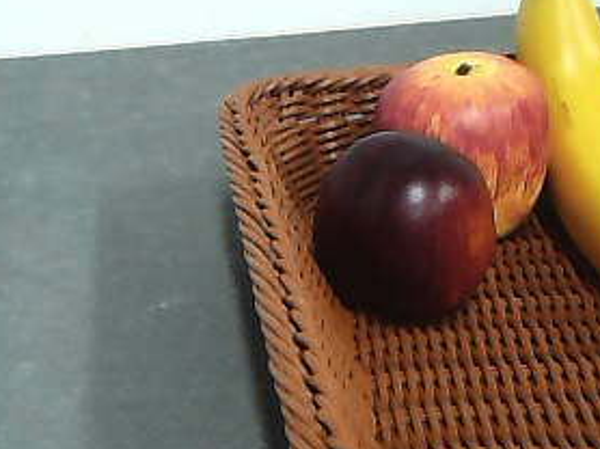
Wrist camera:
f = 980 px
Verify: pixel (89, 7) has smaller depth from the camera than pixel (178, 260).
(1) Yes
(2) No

(2) No

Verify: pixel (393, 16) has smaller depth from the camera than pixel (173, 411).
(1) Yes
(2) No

(2) No

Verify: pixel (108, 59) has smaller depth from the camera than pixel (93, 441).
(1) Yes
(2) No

(2) No

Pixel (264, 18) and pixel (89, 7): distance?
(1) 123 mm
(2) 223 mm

(1) 123 mm

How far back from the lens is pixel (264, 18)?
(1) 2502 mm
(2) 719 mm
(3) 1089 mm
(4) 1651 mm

(2) 719 mm

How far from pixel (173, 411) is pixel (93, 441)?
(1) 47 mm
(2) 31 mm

(2) 31 mm

